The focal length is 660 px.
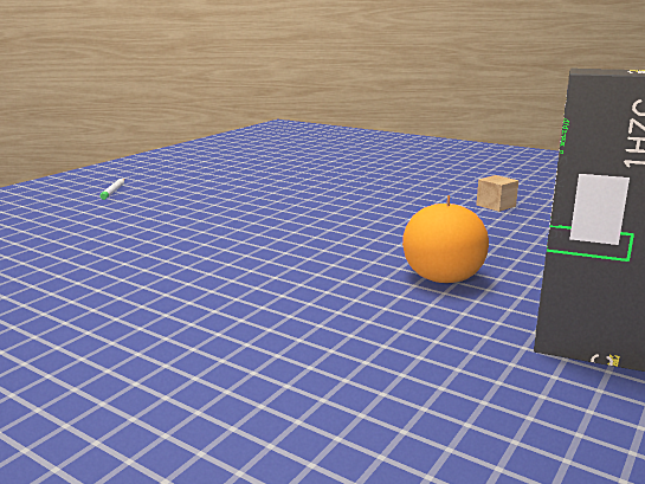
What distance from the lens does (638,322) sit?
1.577ft

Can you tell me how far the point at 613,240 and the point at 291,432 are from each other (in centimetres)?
25.4

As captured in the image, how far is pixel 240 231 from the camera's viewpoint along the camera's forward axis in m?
0.761

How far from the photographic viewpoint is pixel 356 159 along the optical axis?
1107mm

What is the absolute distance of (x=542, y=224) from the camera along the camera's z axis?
79.9 centimetres

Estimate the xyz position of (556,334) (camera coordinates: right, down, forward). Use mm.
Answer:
(172, 68, 503)

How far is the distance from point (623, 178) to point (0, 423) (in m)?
0.436

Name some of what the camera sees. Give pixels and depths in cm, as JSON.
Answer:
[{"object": "box", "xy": [624, 213], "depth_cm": 46.0}, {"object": "block", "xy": [497, 193], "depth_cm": 83.8}]

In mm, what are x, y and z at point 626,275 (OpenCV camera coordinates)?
(209, 23, 472)

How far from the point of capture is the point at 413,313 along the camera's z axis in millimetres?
572

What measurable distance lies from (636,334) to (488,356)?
0.101 meters

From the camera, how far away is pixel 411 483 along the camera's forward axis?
37.4 cm

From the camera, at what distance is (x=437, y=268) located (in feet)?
1.971

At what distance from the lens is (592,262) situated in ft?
1.565

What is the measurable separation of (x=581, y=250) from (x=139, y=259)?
0.421m
